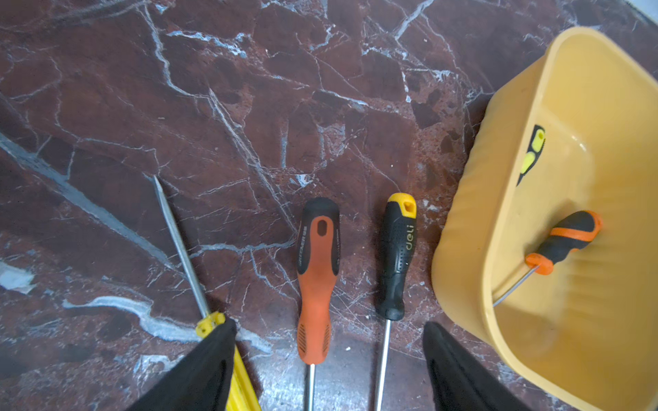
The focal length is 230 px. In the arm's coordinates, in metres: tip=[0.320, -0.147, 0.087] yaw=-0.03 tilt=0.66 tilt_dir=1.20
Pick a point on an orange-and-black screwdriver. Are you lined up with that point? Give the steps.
Orange-and-black screwdriver: at (318, 240)
Where the gripper would land if it went straight down: (305, 300)
Gap right in the picture ≈ 0.006 m
Gap up in the picture ≈ 0.036 m
Picture right, in the arm's axes = (cos(yaw), sin(yaw)) = (cos(-0.03), sin(-0.03)) = (1.000, -0.030)
Picture up, in the arm's axes = (-sin(yaw), cos(yaw)) = (0.030, 1.000)
Move = gap right × picture right + gap up × picture up = 0.006 × (1.000, -0.030) + 0.036 × (0.030, 1.000) = (0.007, 0.036) m
Goal = tip + move = (0.320, -0.147) + (0.007, 0.036) = (0.327, -0.111) m
Length of the move = √(0.007² + 0.036²) = 0.037 m
Lined up (within 0.02 m)? 0.037 ≥ 0.02, so no
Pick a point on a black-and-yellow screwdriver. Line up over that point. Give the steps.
Black-and-yellow screwdriver: at (398, 228)
Where the gripper would land if it went straight down: (305, 300)
Gap right in the picture ≈ 0.065 m
Gap up in the picture ≈ 0.044 m
Picture right, in the arm's axes = (cos(yaw), sin(yaw)) = (cos(-0.03), sin(-0.03)) = (1.000, -0.030)
Picture up, in the arm's axes = (-sin(yaw), cos(yaw)) = (0.030, 1.000)
Move = gap right × picture right + gap up × picture up = 0.065 × (1.000, -0.030) + 0.044 × (0.030, 1.000) = (0.066, 0.042) m
Goal = tip + move = (0.320, -0.147) + (0.066, 0.042) = (0.386, -0.105) m
Length of the move = √(0.066² + 0.042²) = 0.078 m
Lined up before the move (within 0.02 m)? 0.078 ≥ 0.02, so no
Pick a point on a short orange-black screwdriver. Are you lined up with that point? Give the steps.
Short orange-black screwdriver: at (572, 234)
Where the gripper would land if it went straight down: (305, 300)
Gap right in the picture ≈ 0.238 m
Gap up in the picture ≈ 0.040 m
Picture right, in the arm's axes = (cos(yaw), sin(yaw)) = (cos(-0.03), sin(-0.03)) = (1.000, -0.030)
Picture up, in the arm's axes = (-sin(yaw), cos(yaw)) = (0.030, 1.000)
Move = gap right × picture right + gap up × picture up = 0.238 × (1.000, -0.030) + 0.040 × (0.030, 1.000) = (0.239, 0.033) m
Goal = tip + move = (0.320, -0.147) + (0.239, 0.033) = (0.559, -0.114) m
Length of the move = √(0.239² + 0.033²) = 0.241 m
Lined up (within 0.02 m)? 0.241 ≥ 0.02, so no
